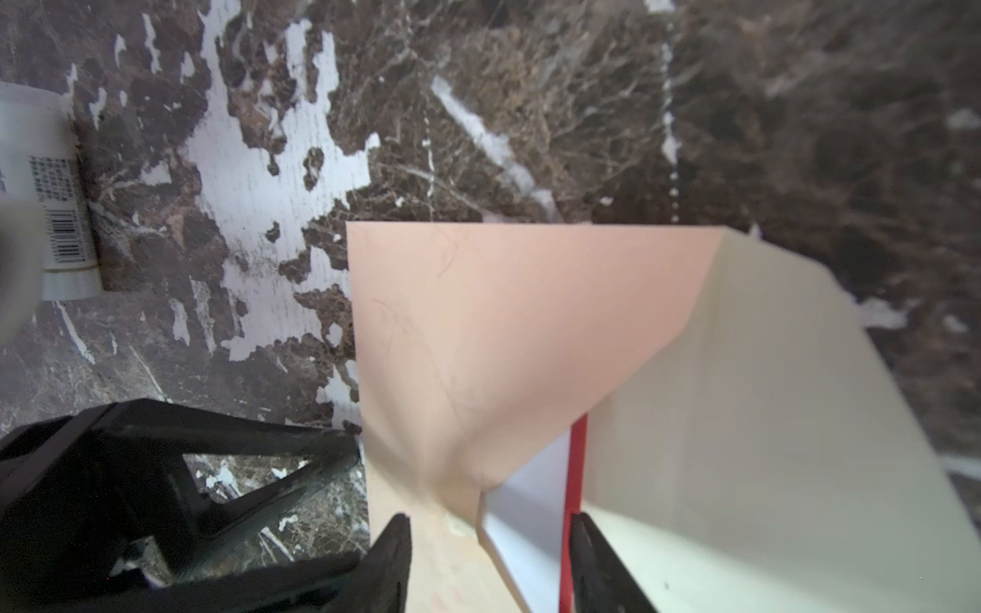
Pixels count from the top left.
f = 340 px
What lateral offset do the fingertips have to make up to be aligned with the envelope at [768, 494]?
right 7.3cm

